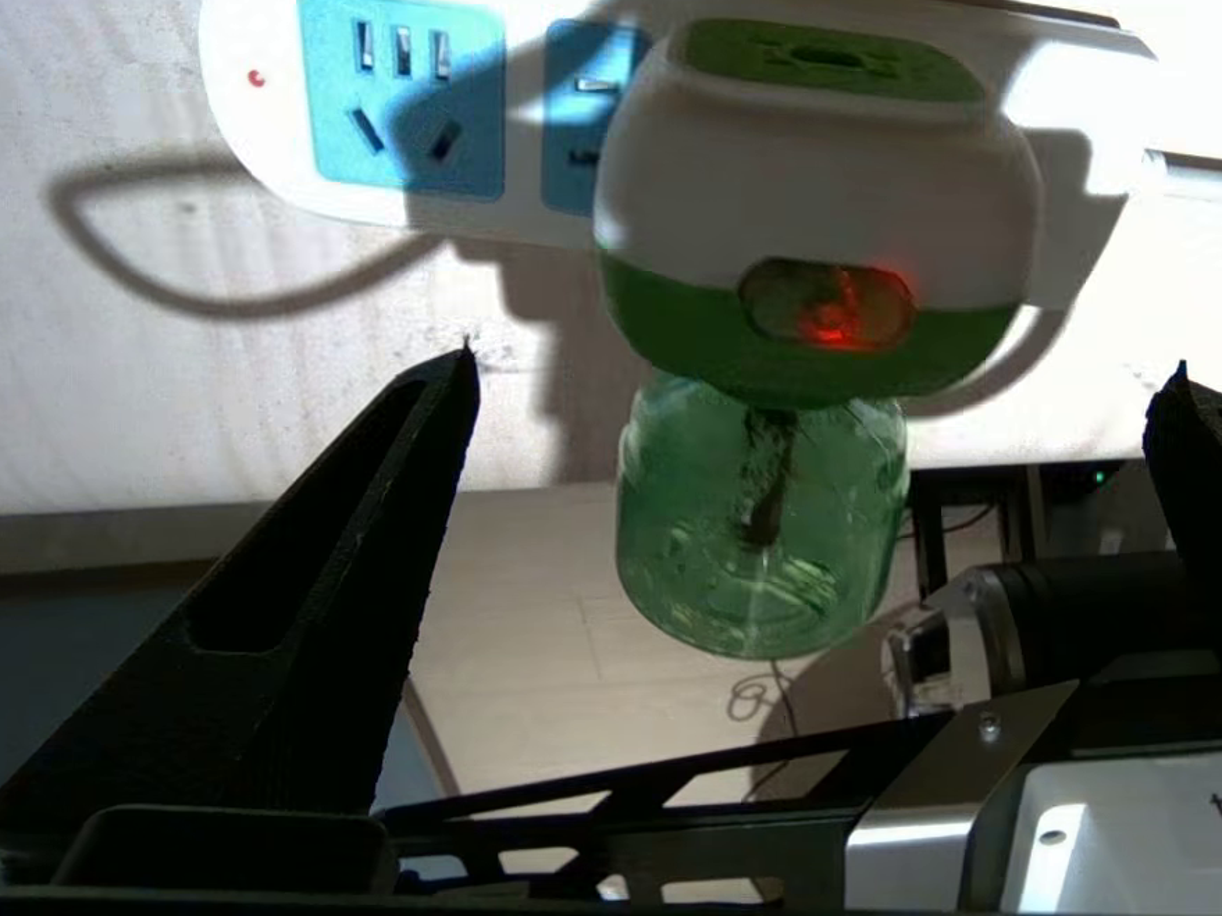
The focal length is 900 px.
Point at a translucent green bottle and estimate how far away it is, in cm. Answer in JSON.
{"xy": [762, 489], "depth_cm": 13.2}
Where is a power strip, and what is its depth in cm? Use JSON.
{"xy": [423, 45], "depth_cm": 15.2}
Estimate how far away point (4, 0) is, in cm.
16.7
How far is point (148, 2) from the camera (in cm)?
16.9
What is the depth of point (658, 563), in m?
0.14
